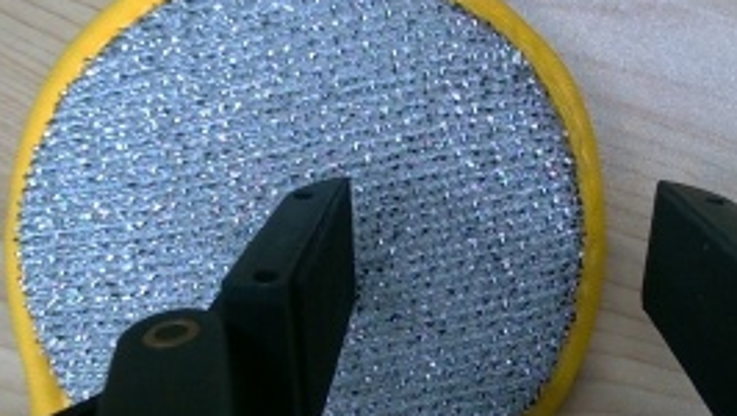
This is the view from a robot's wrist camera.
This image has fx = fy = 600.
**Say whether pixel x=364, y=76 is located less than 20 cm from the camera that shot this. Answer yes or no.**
yes

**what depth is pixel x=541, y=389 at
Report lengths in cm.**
11.0 cm

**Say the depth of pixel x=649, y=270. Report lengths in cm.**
10.2 cm

